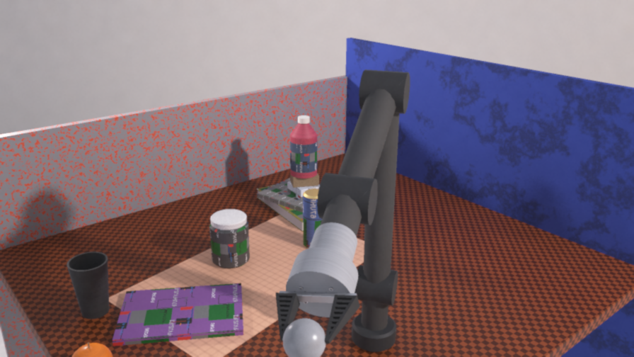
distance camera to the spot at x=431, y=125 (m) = 1.63
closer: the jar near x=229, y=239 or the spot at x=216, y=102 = jar near x=229, y=239
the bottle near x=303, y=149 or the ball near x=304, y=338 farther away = bottle
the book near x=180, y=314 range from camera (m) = 1.07
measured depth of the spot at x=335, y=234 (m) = 0.65
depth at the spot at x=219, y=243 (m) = 1.22
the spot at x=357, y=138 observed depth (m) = 0.77
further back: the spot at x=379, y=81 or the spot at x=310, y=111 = spot at x=310, y=111
